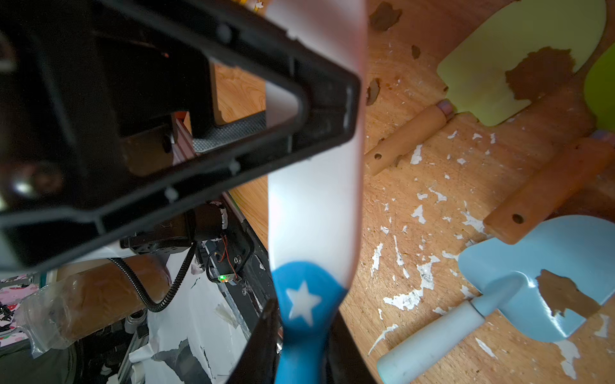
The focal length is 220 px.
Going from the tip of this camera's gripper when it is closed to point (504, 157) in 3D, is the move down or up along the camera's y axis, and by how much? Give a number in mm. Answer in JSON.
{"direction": "up", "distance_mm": 74}

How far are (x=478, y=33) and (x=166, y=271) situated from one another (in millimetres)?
701

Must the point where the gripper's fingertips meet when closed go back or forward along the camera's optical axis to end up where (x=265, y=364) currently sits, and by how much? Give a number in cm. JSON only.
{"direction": "back", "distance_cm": 4.1}

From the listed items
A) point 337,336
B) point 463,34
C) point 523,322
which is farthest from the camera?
point 463,34

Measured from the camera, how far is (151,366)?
552 millimetres

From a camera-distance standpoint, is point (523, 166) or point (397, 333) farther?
point (397, 333)

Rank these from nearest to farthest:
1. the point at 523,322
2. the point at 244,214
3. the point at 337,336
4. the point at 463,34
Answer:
the point at 337,336
the point at 523,322
the point at 463,34
the point at 244,214

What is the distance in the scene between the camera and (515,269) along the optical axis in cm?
17.1

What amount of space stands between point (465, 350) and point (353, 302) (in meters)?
0.106

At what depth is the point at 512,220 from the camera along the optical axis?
150 mm

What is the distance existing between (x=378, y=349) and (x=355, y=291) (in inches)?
2.31

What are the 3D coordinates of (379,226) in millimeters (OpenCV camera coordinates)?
(88, 41, 239)

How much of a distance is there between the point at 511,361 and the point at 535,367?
13 mm

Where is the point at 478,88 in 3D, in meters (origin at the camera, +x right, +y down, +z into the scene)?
(0.156, -0.082, 0.189)

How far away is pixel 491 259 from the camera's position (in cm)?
17.7

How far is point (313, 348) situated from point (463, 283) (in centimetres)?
19.4

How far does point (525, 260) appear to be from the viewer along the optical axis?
0.166 metres

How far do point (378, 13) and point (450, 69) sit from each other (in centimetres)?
11.2

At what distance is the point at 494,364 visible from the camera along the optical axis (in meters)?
0.179

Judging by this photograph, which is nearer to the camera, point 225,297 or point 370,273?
point 370,273

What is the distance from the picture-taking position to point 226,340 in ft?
1.294

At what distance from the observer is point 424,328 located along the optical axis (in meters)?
0.199

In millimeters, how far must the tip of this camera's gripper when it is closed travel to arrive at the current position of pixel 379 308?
181

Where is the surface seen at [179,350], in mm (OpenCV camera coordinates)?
(-279, 351, 495)

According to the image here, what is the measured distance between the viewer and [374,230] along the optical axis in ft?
0.797

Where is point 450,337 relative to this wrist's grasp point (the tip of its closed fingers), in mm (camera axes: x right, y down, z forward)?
(126, 67, 86)
